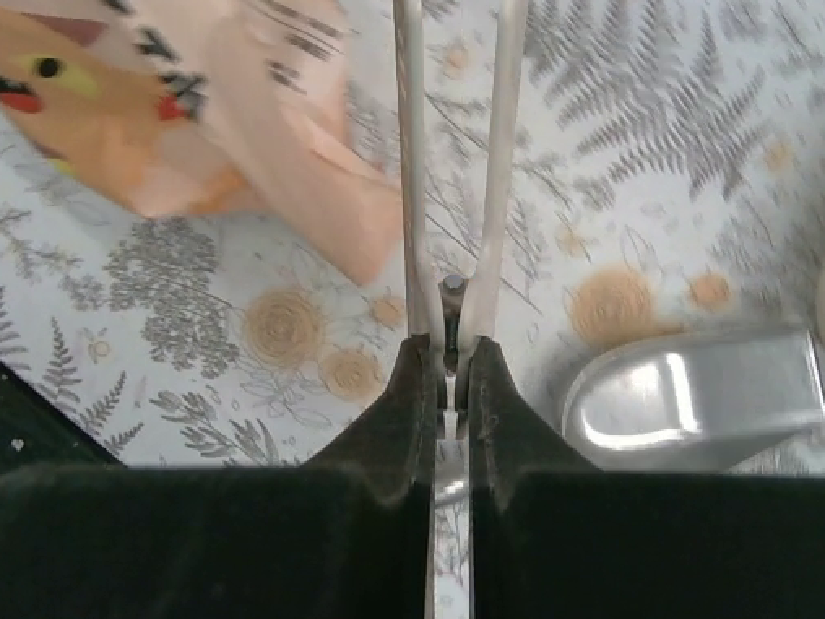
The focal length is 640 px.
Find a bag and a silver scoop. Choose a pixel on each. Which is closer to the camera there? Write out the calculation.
Bag: pixel (150, 30), depth ~ 17.6 cm
Silver scoop: pixel (684, 403), depth ~ 34.9 cm
Compare the depths: 17.6 < 34.9
Answer: bag
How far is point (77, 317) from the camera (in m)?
0.32
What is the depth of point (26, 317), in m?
0.32
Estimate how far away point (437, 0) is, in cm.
31.7
